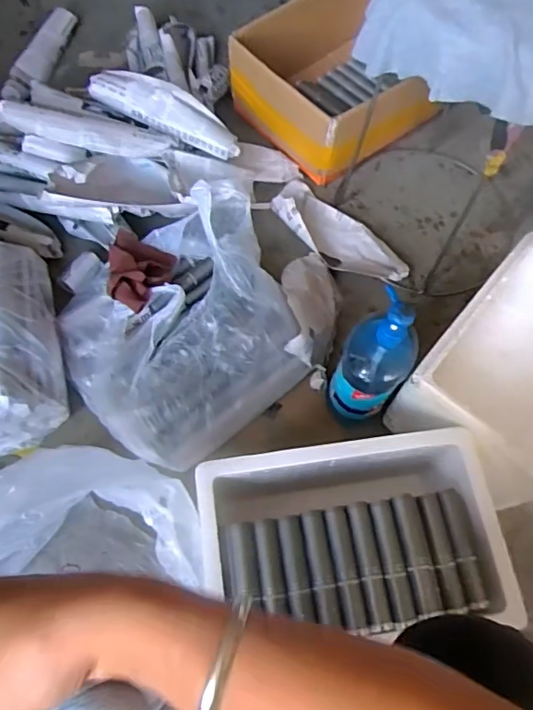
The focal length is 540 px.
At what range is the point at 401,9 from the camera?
0.618 meters

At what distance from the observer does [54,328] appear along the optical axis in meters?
0.788

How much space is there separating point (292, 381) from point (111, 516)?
12.44 inches

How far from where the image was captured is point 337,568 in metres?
0.578

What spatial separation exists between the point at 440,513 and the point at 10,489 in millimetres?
468

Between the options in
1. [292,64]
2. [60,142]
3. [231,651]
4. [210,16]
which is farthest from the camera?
[210,16]

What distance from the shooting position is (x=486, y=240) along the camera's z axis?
995 millimetres

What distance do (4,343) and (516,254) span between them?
0.727m

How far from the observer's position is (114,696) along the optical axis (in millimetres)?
261

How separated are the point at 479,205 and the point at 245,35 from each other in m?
0.523

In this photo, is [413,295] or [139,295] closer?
[139,295]

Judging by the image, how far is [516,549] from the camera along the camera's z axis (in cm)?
78.2

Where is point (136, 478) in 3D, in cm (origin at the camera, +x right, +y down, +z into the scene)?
(-15.2, 14.3, 63.4)

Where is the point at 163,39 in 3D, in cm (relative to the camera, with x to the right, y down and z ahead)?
(-19.9, -61.0, 105.1)

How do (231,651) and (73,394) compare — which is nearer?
(231,651)

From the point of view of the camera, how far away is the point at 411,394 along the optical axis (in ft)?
2.341

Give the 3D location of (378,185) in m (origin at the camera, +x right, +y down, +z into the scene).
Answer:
(0.212, -0.320, 1.029)

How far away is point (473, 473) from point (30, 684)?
20.87 inches

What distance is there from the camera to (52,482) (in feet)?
1.841

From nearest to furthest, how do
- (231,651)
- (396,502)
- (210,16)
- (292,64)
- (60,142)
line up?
(231,651) → (396,502) → (60,142) → (292,64) → (210,16)

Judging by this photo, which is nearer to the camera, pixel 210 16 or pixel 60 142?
pixel 60 142

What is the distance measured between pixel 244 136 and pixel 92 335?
0.559 m

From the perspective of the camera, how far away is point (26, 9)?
124.1cm
